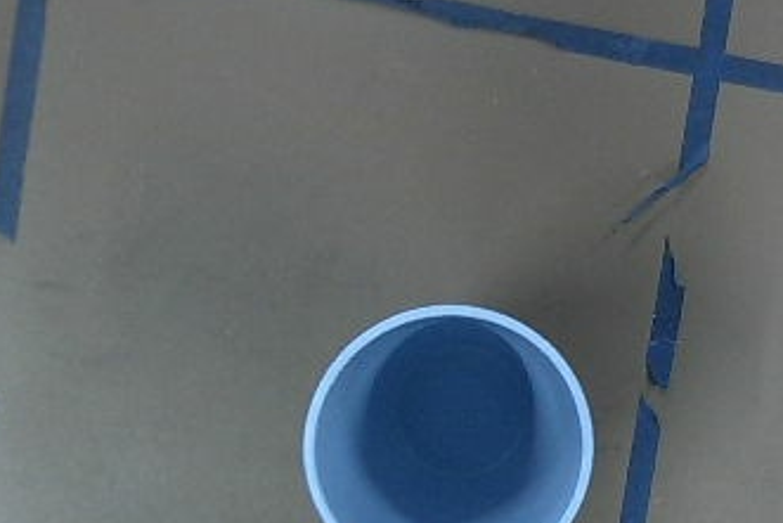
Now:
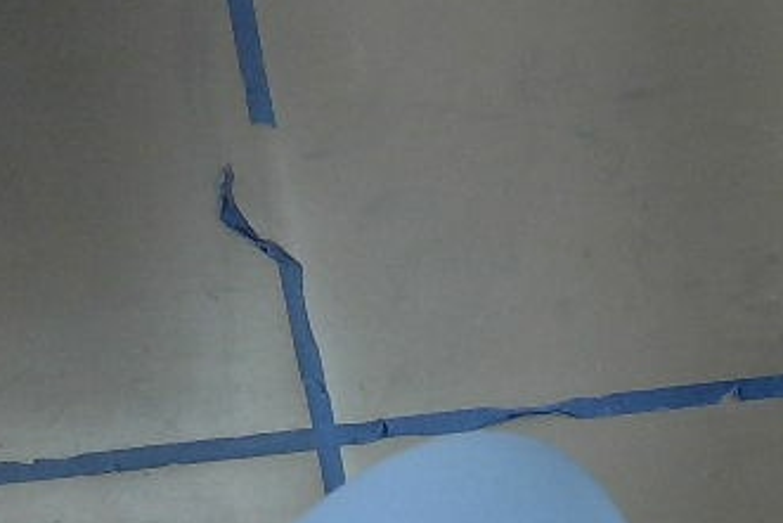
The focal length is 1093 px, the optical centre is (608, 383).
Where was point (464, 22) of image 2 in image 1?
[266, 196]
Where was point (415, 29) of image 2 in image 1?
[208, 187]
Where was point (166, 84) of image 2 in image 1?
out of view
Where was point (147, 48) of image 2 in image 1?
out of view
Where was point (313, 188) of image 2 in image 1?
[34, 320]
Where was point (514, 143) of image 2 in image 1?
[282, 337]
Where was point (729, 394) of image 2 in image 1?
out of view
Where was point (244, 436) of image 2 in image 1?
out of view
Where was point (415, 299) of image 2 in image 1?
[114, 476]
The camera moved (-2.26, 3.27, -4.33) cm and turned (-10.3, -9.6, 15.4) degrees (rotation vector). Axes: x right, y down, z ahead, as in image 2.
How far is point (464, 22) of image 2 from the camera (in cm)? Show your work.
Same point in image 1: (266, 196)
Lens distortion: small
Corrected for the turn = (266, 196) rotated by (10.3, 9.6, -15.4) degrees = (385, 75)
Parallax in x = 385 - 464 = -79 px
Pixels from centre = 385 - 608 = -223 px
Depth = (focal length * move right - pixels from centre * move ahead) / parallax = (1093 * (-2.26) - (-223) * (-4.33)) / (-79) = (-2470.18 - 965.59) / (-79) = -3435.77 / (-79) = 43.5 cm
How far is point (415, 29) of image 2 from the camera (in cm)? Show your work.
Same point in image 1: (208, 187)
Lens distortion: small
Corrected for the turn = (208, 187) rotated by (10.3, 9.6, -15.4) degrees = (330, 83)
Parallax in x = 330 - 415 = -85 px
Pixels from centre = 330 - 608 = -278 px
Depth = (focal length * move right - pixels from centre * move ahead) / parallax = (1093 * (-2.26) - (-278) * (-4.33)) / (-85) = (-2470.18 - 1203.74) / (-85) = -3673.92 / (-85) = 43.2 cm
